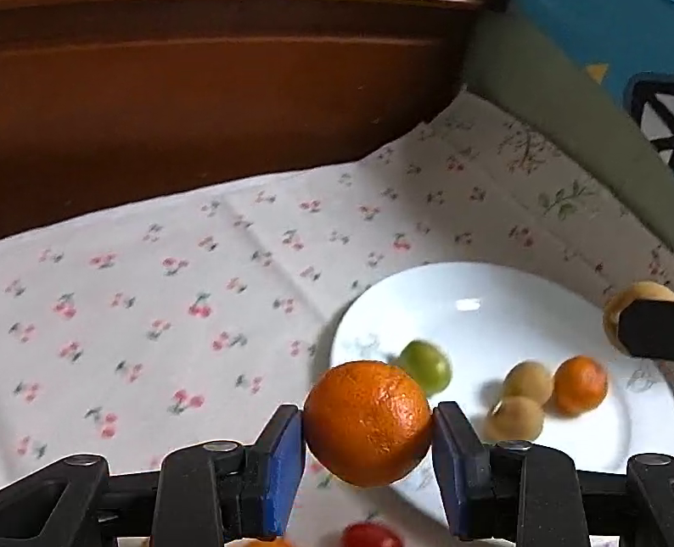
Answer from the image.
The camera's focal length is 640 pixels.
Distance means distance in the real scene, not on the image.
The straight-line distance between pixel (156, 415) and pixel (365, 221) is 0.212 metres.
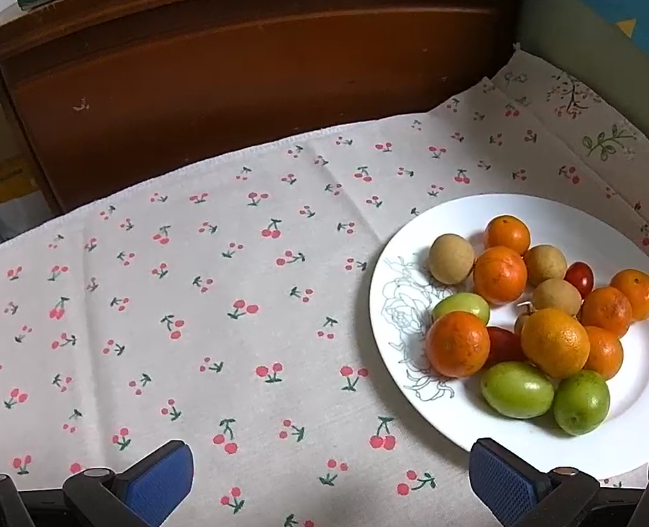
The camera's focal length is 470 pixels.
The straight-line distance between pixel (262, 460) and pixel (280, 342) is 0.068 metres.
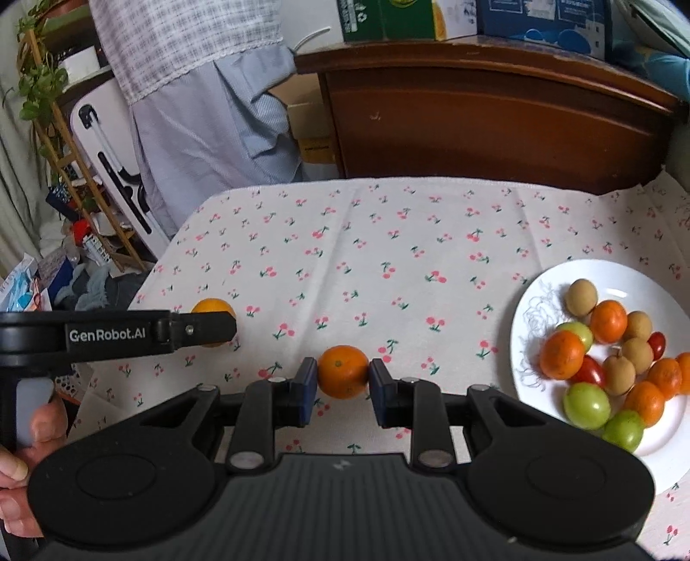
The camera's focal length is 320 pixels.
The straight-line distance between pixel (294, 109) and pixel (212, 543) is 0.618 metres.
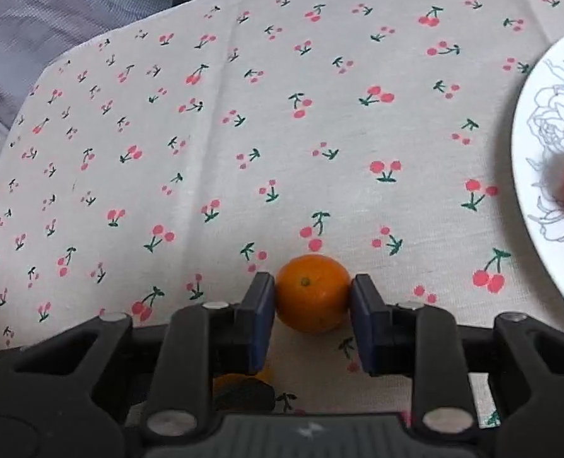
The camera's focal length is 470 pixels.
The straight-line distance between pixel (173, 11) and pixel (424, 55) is 0.222 metres.
